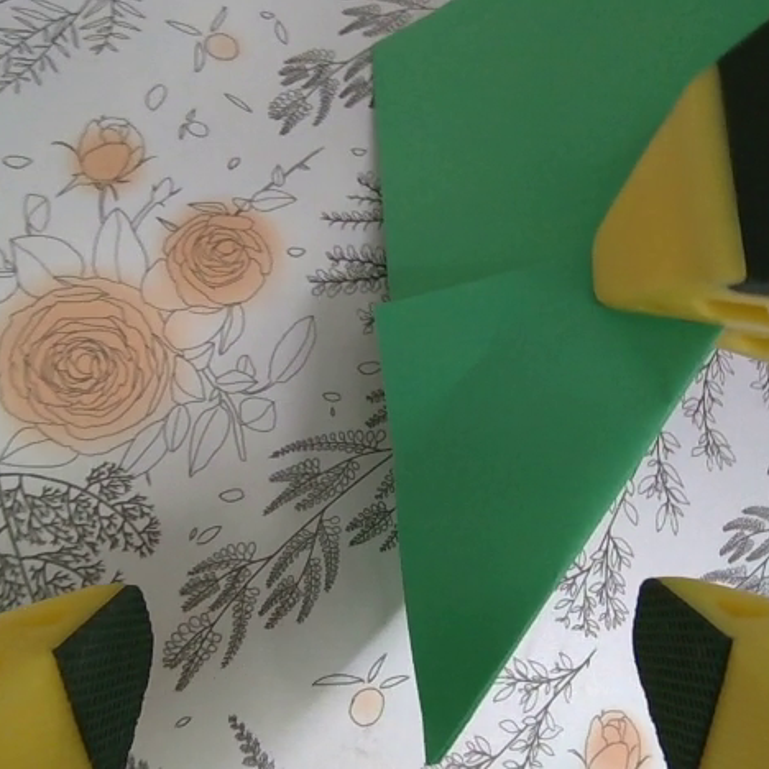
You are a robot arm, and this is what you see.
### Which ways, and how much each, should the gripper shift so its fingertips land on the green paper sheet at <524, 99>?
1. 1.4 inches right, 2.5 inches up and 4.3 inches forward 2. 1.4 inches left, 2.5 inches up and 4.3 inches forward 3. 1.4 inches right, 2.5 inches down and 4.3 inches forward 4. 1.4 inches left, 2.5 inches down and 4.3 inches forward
1. 1.4 inches right, 2.5 inches up and 4.3 inches forward

